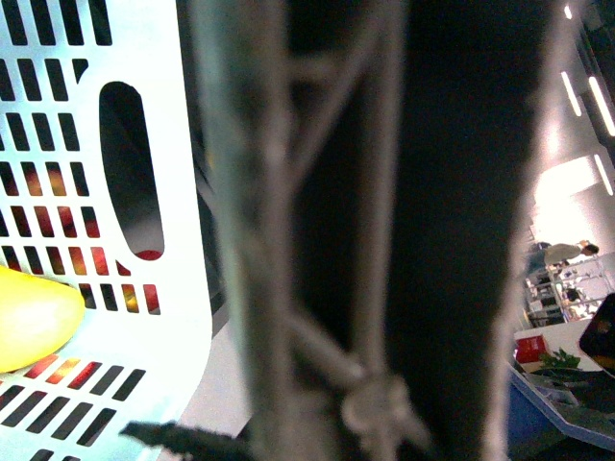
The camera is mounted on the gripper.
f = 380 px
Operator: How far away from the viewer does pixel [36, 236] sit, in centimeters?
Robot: 23.9 cm from the camera.
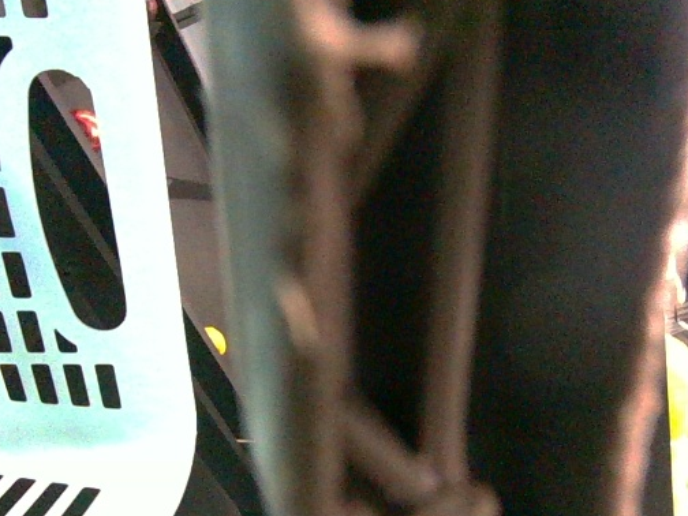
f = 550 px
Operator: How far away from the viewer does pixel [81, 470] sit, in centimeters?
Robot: 24.1 cm from the camera.
